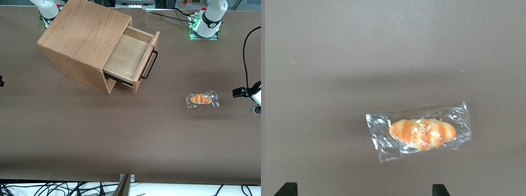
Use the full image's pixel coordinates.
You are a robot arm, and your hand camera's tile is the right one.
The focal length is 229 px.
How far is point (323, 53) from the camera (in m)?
0.441
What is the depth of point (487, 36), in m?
0.421
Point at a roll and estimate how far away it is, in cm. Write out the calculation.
Position in the image: (420, 133)
Edges: (391, 136), (456, 132)
Span in pixels = √((456 − 391)² + (136 − 132)²) = 65 px
True span ≈ 13.0 cm
Distance from the camera = focal length × true span ÷ span in pixels = 229 × 13.0 ÷ 65 = 45.8 cm
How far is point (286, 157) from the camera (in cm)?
50.0
